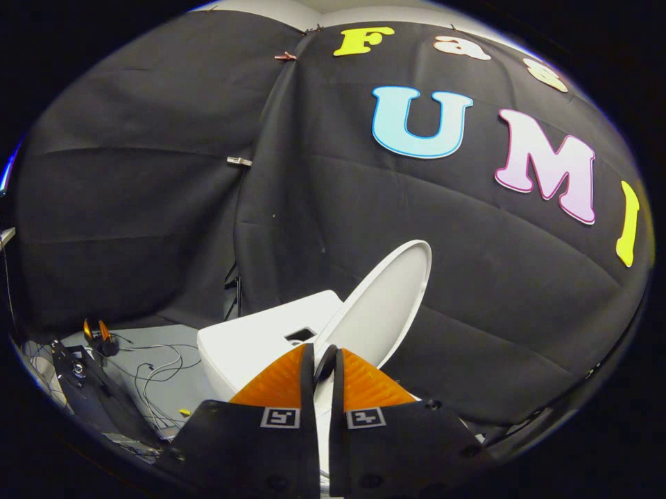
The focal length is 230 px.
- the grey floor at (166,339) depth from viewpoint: 85 centimeters
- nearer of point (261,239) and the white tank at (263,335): the white tank at (263,335)
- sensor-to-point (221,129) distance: 73 centimeters
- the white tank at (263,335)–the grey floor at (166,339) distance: 95 centimeters
